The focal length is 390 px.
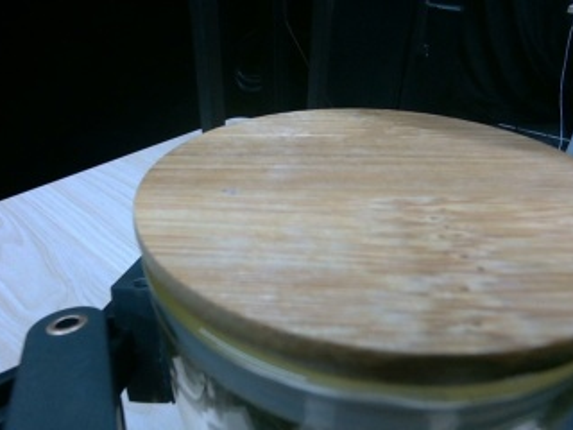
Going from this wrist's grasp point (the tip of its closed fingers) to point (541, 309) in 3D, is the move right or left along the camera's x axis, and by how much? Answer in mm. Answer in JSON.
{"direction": "right", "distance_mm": 20}

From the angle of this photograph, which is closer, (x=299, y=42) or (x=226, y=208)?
(x=226, y=208)

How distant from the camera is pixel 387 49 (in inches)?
58.53

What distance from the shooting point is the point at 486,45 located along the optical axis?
1827 mm

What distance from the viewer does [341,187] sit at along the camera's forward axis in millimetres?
79

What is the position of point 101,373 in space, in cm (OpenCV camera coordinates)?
(-3.0, 2.6, 6.4)

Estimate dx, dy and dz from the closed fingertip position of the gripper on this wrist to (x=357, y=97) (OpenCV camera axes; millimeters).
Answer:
(285, -502, 1518)

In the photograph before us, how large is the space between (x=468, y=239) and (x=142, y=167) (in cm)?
43.6

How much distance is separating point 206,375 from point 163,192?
0.04 meters

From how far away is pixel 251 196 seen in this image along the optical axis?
7.6 cm

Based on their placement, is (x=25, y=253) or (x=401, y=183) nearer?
(x=401, y=183)

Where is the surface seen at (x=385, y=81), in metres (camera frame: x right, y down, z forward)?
(0.403, -0.540, 1.551)

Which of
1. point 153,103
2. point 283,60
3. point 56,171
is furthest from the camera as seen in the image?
point 283,60

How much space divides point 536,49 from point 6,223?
2.04 metres

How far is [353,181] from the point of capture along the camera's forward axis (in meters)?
0.08

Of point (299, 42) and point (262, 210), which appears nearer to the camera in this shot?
point (262, 210)

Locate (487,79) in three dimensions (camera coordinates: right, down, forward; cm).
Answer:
(101.1, -67.9, 188.8)

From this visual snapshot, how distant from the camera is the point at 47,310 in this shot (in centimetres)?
27.3

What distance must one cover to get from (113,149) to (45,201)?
96.6 cm

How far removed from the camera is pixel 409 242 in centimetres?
6.3

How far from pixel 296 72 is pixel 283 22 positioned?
0.20 m

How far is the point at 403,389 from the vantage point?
0.05m

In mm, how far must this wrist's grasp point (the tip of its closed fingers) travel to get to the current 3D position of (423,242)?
49

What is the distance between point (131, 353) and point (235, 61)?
65.01 inches

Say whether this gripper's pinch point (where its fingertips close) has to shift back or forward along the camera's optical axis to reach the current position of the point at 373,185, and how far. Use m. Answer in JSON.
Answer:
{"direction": "back", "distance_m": 0.032}

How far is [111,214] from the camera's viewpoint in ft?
1.22

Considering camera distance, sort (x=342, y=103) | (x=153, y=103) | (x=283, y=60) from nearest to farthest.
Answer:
1. (x=153, y=103)
2. (x=283, y=60)
3. (x=342, y=103)
